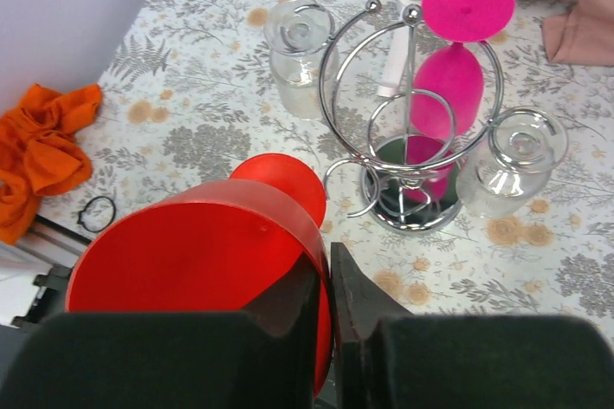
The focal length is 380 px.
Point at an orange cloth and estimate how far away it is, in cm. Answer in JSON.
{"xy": [22, 140], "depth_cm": 60.9}
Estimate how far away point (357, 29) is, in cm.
61.5
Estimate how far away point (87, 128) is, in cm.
65.6
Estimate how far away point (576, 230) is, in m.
0.475
